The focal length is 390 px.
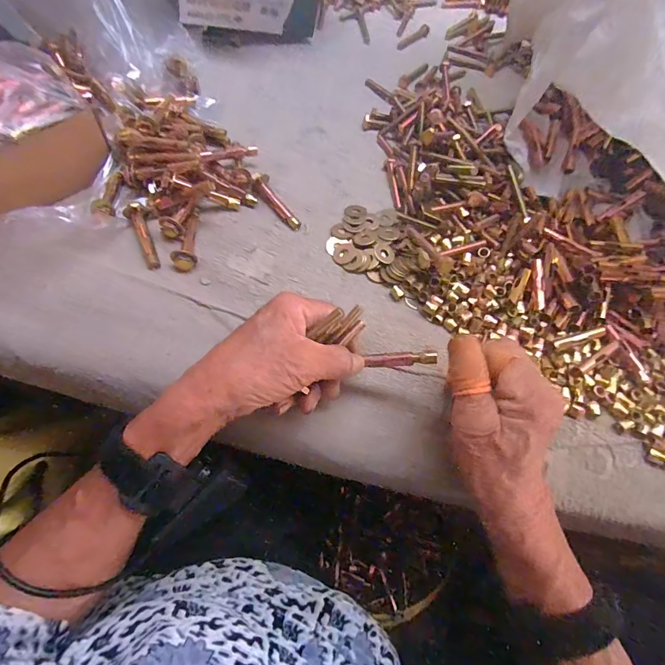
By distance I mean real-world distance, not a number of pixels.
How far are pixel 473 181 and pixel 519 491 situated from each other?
276 millimetres

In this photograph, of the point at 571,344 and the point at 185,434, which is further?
the point at 571,344

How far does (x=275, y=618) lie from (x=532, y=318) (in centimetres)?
30.5

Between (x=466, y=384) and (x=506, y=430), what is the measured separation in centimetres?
3.4

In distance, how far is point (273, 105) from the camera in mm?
448

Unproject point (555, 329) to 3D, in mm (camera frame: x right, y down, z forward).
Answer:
(188, -3, 329)

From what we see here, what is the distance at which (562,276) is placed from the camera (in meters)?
0.340

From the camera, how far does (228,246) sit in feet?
1.130

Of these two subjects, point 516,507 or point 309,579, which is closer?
point 516,507

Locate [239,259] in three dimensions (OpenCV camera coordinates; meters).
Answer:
(-0.081, -0.063, 0.342)

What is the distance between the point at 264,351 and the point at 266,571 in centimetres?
19.6

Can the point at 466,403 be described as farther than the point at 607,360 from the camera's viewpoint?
No

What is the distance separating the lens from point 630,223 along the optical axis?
0.382 metres

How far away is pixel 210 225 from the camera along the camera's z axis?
1.136 ft

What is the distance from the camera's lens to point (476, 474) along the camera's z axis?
0.235 m

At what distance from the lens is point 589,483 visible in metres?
0.289

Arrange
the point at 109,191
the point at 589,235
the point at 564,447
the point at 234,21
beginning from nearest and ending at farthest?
the point at 564,447 < the point at 109,191 < the point at 589,235 < the point at 234,21

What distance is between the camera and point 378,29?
52.6 centimetres

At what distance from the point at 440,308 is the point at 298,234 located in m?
0.145

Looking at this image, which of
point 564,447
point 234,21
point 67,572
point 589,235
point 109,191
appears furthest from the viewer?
point 234,21

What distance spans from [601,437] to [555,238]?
17.4 cm

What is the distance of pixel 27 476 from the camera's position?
395 mm

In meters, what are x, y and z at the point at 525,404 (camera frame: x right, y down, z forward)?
(0.111, 0.041, 0.225)
